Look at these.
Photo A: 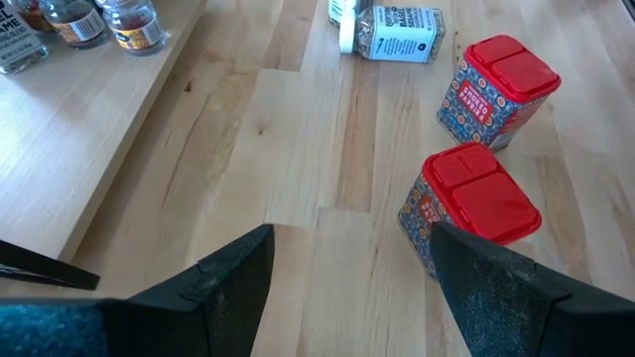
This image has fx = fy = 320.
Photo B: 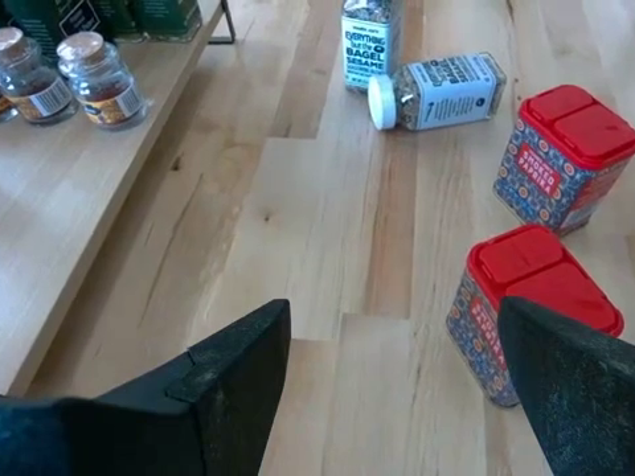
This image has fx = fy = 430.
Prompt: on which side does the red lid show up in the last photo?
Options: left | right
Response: right

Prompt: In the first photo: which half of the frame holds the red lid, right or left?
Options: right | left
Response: right

